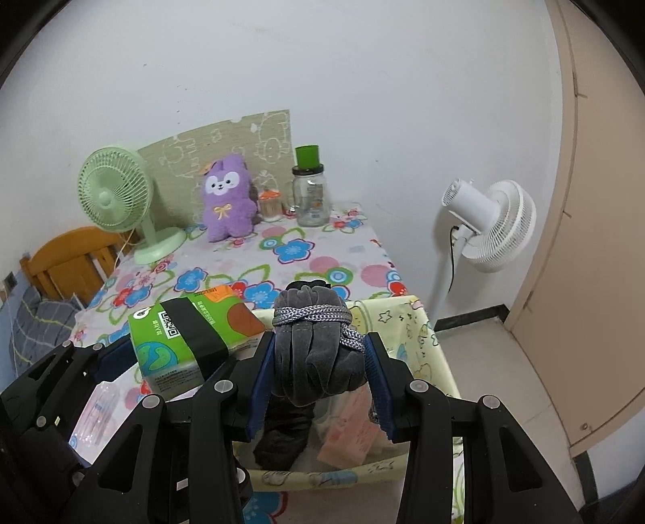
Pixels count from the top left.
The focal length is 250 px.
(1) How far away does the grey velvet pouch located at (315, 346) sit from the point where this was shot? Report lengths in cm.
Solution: Approximately 10.7 cm
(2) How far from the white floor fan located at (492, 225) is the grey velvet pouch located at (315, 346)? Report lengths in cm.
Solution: Approximately 65.5 cm
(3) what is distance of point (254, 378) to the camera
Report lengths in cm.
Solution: Approximately 8.1 cm
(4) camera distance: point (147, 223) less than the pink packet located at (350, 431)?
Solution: No
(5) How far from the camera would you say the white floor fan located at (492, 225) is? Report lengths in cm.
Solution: Approximately 54.1 cm
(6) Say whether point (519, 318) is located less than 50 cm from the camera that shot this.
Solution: No
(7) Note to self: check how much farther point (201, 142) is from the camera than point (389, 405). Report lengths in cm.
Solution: Approximately 47.1 cm
